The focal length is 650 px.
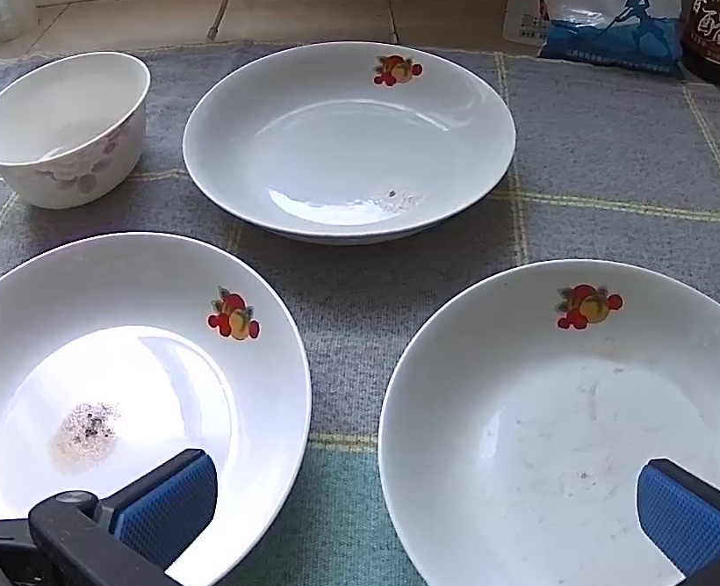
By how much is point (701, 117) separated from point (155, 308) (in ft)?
1.282

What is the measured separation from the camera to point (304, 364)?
251 mm

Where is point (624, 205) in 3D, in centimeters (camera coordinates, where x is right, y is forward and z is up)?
(15.4, 35.8, 5.2)

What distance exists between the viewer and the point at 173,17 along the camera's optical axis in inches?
20.56

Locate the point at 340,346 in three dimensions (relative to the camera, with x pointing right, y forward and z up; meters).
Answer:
(-0.009, 0.297, -0.024)

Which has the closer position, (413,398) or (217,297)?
(413,398)

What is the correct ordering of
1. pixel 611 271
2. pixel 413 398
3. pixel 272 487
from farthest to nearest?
pixel 611 271
pixel 413 398
pixel 272 487

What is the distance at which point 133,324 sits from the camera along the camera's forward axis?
0.297m

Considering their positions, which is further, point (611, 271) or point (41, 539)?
point (611, 271)

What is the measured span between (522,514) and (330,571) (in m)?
0.077

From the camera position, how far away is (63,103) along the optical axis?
0.380 metres

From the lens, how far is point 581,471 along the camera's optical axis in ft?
0.815

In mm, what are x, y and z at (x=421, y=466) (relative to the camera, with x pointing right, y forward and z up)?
(23, 239, -65)

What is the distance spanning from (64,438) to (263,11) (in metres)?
0.397

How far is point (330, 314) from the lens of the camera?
30.8cm

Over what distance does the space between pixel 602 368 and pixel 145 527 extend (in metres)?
0.229

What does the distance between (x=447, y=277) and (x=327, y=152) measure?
113 mm

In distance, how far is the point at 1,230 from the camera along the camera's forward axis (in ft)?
1.156

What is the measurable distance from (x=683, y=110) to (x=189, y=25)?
402 millimetres

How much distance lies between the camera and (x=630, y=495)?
240 mm

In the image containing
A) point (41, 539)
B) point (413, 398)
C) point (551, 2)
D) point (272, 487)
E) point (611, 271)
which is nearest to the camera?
point (41, 539)

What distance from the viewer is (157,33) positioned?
19.76 inches
